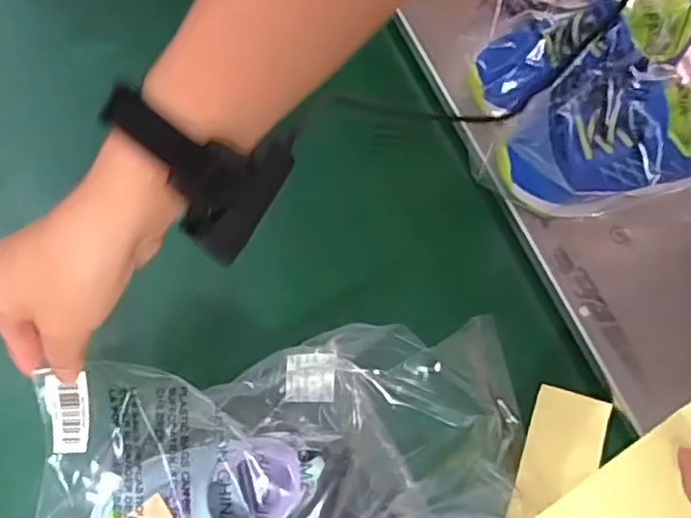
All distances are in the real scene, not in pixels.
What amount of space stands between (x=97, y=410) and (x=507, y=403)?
0.892 feet

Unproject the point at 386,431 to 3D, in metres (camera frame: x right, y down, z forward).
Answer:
(0.028, 0.125, 0.471)

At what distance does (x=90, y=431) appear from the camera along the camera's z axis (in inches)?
15.59

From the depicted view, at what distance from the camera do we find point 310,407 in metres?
0.483

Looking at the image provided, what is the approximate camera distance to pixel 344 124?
520 mm

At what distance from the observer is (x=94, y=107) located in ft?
1.857

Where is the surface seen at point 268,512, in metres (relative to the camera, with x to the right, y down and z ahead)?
(-0.049, 0.162, 0.408)

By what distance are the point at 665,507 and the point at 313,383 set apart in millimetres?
235

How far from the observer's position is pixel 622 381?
19.16 inches

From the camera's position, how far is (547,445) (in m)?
0.479

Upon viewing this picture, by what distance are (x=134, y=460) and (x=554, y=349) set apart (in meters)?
0.323

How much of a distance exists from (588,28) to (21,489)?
0.541 metres

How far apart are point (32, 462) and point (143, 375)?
0.170 m

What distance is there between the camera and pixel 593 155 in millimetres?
488

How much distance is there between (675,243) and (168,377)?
1.297 feet

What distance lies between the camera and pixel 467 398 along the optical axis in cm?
43.7

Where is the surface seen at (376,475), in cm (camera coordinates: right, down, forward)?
(2.1, 15.6, 46.6)

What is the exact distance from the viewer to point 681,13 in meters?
0.514
